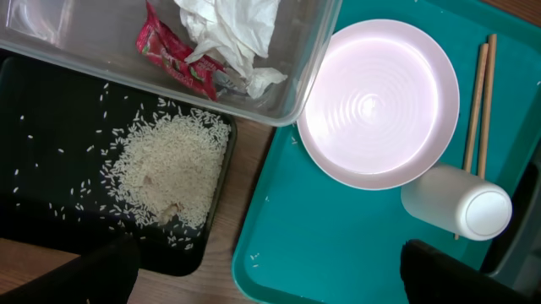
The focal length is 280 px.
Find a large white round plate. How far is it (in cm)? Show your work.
Pixel: (378, 118)
Edge pixels: (352, 185), (415, 28)
Span in the image = sqrt((415 - 352)^2 + (185 - 28)^2) = 169 px
Physical span: about 18.8 cm
Distance from the camera = focal length * physical span / span in the image = 280 * 18.8 / 169 = 31.1 cm
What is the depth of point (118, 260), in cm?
8.2
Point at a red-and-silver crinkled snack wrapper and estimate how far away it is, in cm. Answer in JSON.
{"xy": [161, 46], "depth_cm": 24.9}
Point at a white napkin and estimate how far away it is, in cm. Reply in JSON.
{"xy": [230, 25], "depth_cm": 24.8}
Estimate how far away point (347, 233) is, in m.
0.340
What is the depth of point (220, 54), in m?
0.250
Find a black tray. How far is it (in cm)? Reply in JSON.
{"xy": [51, 94], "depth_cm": 29.3}
